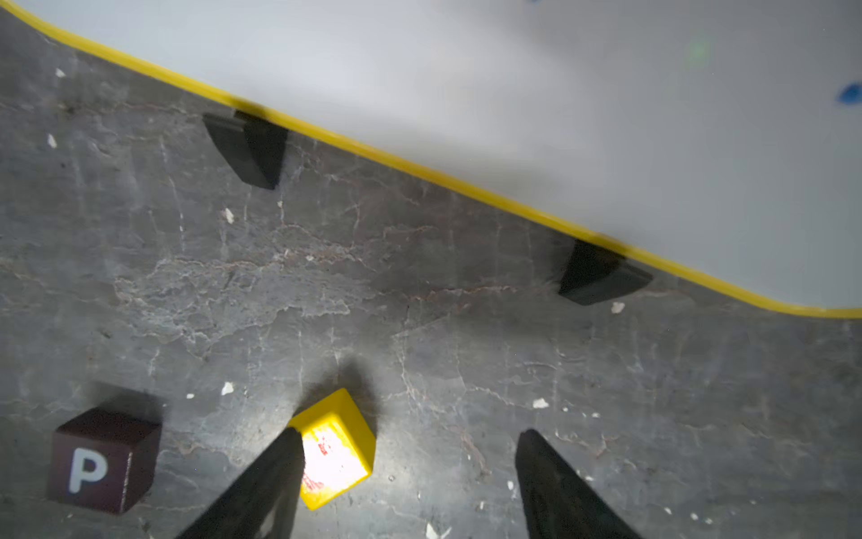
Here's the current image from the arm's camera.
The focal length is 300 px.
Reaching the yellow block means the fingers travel 29 millimetres left, 18 millimetres down and 12 millimetres forward.
